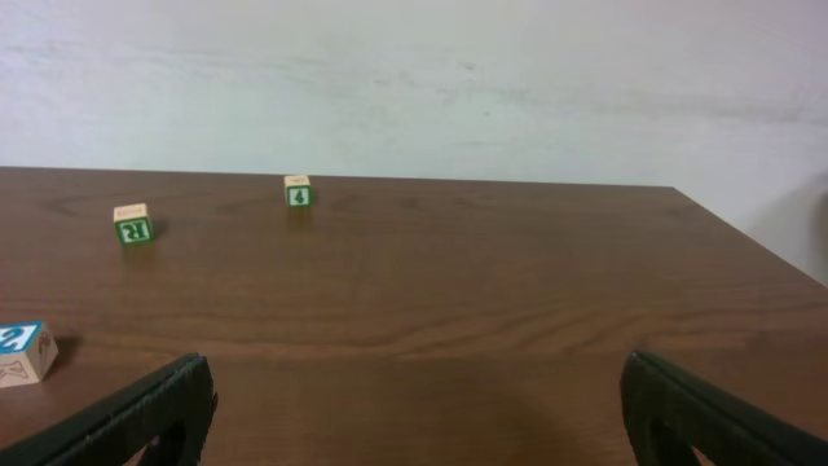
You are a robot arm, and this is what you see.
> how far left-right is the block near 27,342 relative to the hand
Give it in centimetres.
I'd say 25.4 cm left.
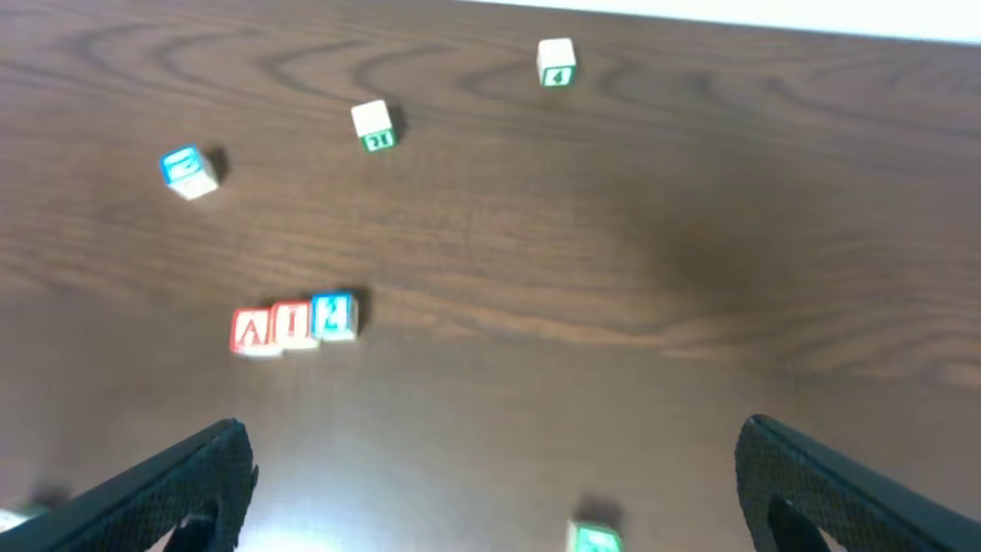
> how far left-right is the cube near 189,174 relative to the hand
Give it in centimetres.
I'd say 25.2 cm left.
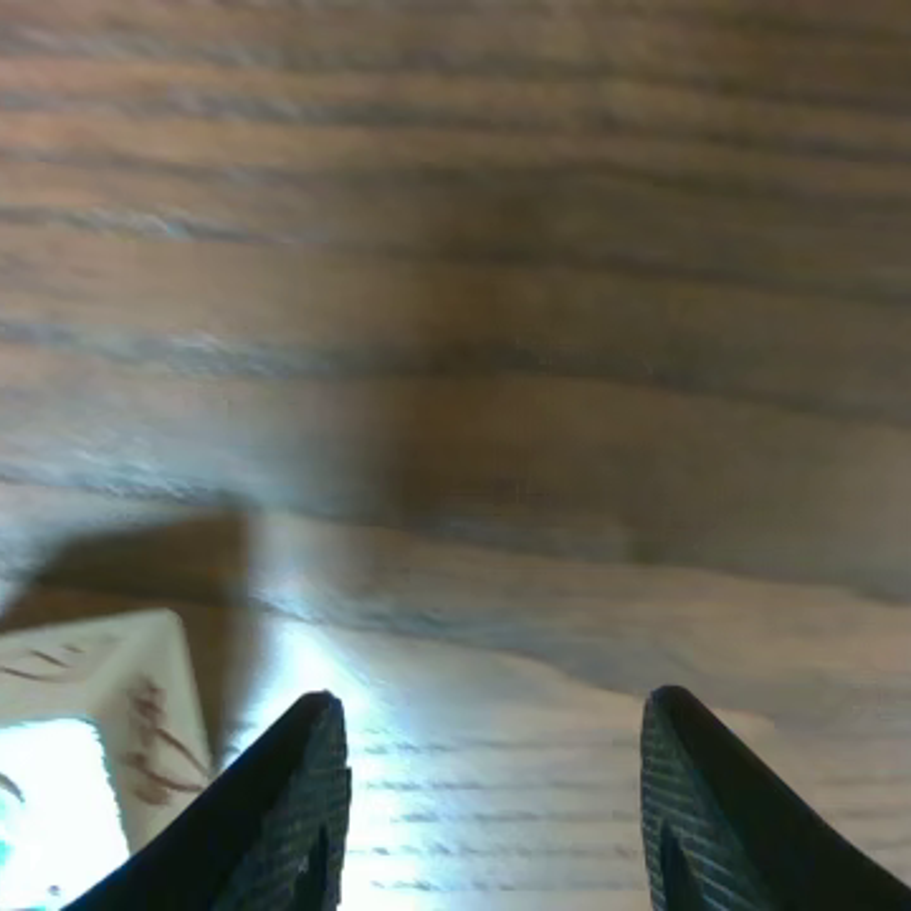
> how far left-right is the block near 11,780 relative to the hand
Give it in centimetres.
I'd say 5.3 cm left.
